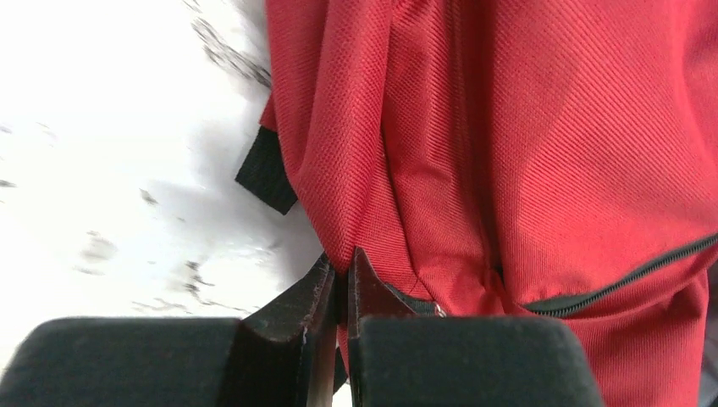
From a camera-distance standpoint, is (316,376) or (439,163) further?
(439,163)

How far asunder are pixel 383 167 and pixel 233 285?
85 mm

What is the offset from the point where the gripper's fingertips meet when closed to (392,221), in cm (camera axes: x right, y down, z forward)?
(2.0, -1.3, 1.0)

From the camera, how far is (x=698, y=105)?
15.4cm

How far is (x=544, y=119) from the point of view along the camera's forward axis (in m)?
0.124

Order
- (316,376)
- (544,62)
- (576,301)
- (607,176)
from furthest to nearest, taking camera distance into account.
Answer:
(576,301) → (607,176) → (544,62) → (316,376)

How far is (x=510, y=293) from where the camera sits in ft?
0.565

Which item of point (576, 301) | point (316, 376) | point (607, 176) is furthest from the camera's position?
point (576, 301)

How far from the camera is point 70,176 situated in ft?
0.414

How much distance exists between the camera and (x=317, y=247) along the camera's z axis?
0.180m

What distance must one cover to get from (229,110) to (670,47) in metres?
0.164

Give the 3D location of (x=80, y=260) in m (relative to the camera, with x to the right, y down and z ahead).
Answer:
(-0.104, 0.019, 0.133)

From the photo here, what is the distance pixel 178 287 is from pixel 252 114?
0.258 ft

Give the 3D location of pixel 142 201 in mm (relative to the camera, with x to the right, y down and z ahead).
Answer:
(-84, -2, 139)

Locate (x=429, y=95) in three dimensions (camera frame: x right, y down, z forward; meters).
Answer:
(0.025, -0.043, 0.139)

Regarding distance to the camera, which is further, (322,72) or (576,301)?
(576,301)

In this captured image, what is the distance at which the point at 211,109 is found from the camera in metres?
0.143

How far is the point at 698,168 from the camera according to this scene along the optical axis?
149mm

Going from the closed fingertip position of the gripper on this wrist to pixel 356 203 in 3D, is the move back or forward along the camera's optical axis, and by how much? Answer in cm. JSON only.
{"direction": "back", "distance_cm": 2.1}

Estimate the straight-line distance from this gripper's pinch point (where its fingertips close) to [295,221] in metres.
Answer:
0.035

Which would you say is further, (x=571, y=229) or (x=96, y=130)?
(x=571, y=229)

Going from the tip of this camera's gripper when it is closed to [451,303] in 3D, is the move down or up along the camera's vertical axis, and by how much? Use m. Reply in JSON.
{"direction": "down", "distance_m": 0.028}

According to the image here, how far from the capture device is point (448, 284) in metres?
0.175

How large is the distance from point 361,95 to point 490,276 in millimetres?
110

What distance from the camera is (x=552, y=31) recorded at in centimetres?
11.1

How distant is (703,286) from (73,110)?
315mm

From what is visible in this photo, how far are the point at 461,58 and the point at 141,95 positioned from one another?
118 millimetres
